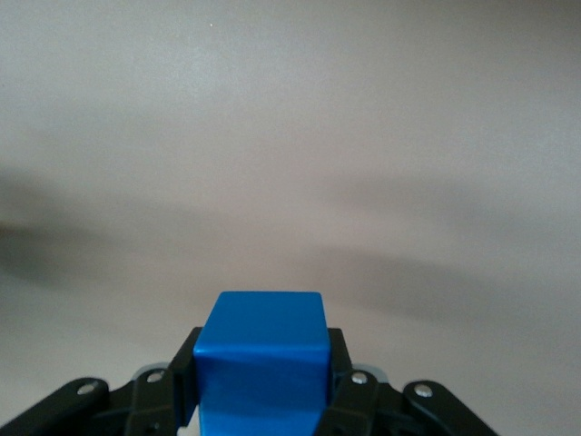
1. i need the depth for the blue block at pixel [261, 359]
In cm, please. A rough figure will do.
13 cm.
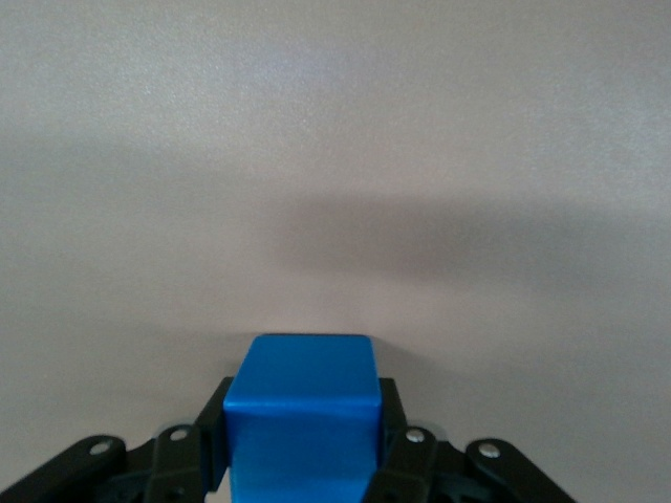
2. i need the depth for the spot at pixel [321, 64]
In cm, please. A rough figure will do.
15 cm.
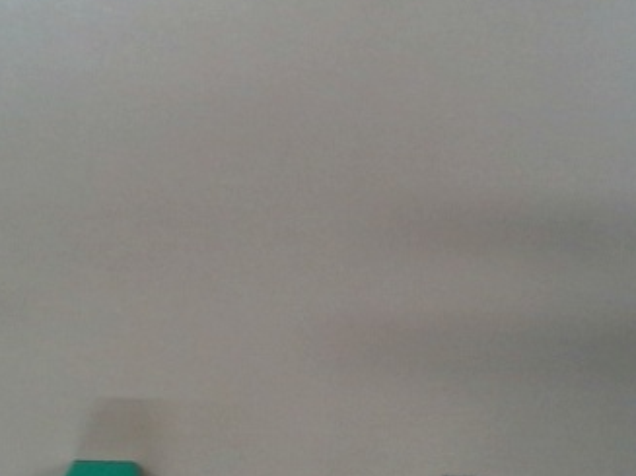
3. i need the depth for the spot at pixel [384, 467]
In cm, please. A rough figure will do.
56 cm.
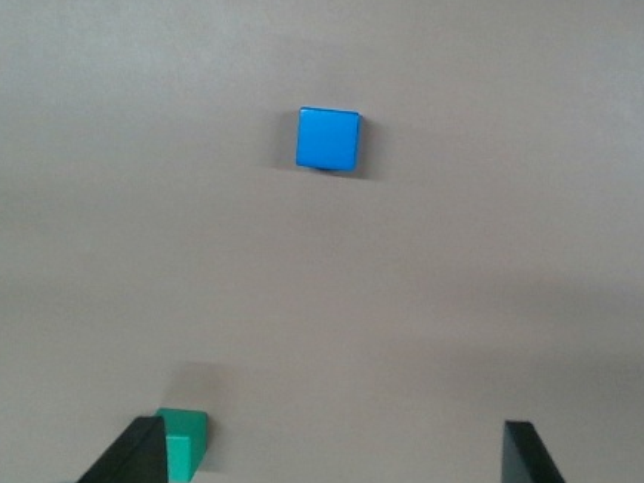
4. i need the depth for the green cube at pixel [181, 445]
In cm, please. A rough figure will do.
56 cm.
